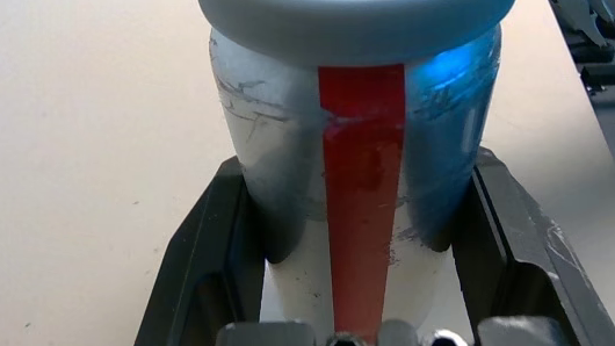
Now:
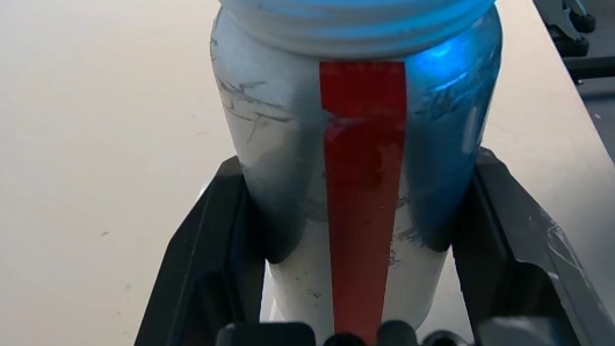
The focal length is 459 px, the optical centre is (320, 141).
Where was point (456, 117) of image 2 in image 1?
on the gripper
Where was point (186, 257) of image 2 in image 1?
on the gripper
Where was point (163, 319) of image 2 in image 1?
on the gripper
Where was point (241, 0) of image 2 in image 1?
moved
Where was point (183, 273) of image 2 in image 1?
on the gripper
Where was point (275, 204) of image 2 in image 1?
on the gripper
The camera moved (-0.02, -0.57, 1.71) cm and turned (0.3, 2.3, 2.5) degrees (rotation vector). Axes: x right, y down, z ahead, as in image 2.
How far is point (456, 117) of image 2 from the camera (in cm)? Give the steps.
Match in image 1: it moves with the camera, so can't triangulate
Depth by eye ≈ 6.9 cm
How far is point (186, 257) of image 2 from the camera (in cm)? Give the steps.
Match in image 1: it moves with the camera, so can't triangulate
Depth by eye ≈ 8.0 cm
